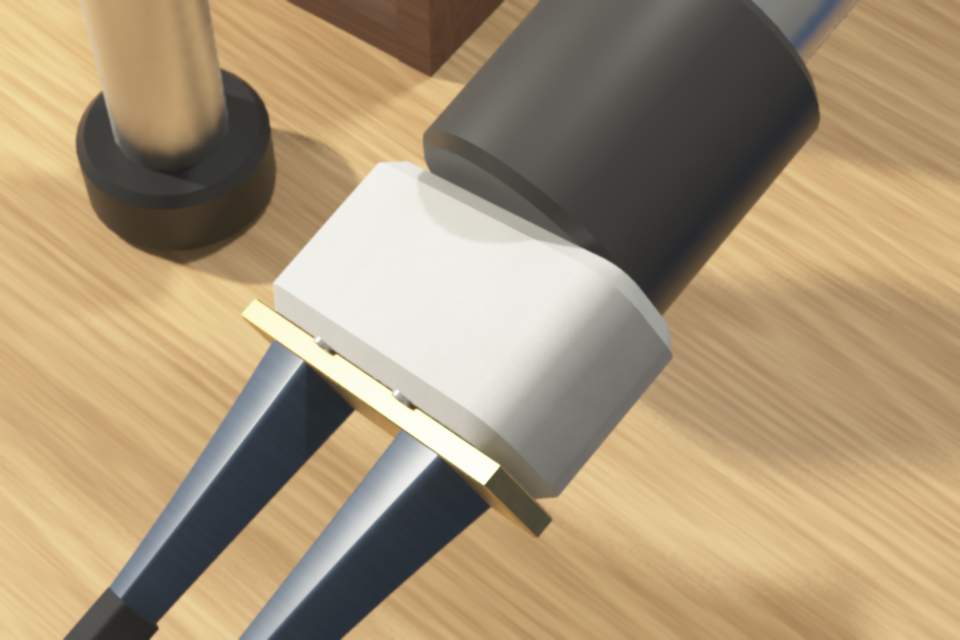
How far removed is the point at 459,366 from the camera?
0.39 m

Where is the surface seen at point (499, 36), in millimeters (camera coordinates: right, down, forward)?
(9, -128, 812)

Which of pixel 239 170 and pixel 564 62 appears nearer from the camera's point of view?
pixel 564 62

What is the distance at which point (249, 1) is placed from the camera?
82.4 centimetres

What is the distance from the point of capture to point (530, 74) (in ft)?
1.32

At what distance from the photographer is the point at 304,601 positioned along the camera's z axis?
0.38m

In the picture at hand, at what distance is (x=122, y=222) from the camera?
2.397 ft

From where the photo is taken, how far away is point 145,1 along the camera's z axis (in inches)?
25.41

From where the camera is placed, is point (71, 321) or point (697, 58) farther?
point (71, 321)

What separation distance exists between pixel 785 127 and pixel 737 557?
0.930ft

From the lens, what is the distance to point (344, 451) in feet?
2.26

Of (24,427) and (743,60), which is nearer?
(743,60)

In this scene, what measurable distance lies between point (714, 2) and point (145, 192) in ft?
1.20

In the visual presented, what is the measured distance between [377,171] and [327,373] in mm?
56

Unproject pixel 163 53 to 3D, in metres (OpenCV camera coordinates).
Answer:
(-0.117, -0.099, 0.669)

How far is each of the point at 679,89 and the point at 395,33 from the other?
0.41m

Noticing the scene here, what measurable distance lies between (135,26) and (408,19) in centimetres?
15.6

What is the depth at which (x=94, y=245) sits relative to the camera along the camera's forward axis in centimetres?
74.4

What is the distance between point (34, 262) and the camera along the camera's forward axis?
0.74 metres

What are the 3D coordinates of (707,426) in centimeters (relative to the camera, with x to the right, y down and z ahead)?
(8.8, 4.1, 69.5)

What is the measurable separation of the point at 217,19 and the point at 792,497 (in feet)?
1.12
